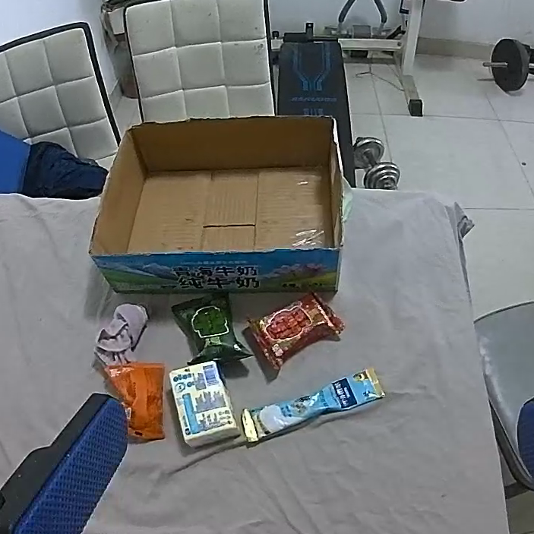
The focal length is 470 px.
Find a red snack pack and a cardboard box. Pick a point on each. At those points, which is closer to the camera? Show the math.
Red snack pack: at (277, 336), depth: about 58.4 cm
Cardboard box: at (205, 202), depth: about 72.8 cm
Comparison: 58.4 < 72.8
Closer: red snack pack
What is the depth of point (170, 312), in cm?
62.1
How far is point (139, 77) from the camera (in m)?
1.16
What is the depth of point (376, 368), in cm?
58.4
